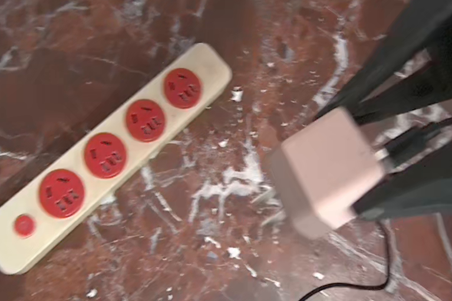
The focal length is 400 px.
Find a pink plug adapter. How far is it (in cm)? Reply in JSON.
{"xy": [324, 166], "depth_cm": 17.8}
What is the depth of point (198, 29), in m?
0.412
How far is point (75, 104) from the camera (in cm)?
36.8
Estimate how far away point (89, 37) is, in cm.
38.9
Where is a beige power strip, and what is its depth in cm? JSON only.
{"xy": [56, 201], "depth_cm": 31.4}
